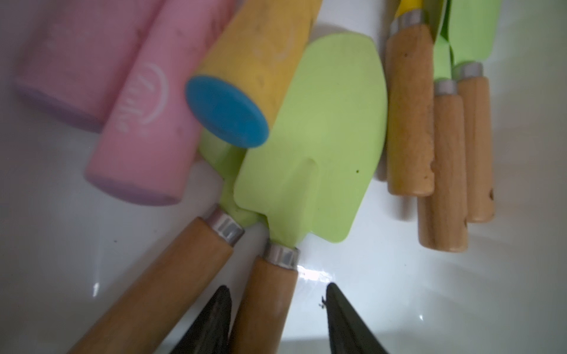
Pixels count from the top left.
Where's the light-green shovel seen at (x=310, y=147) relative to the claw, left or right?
right

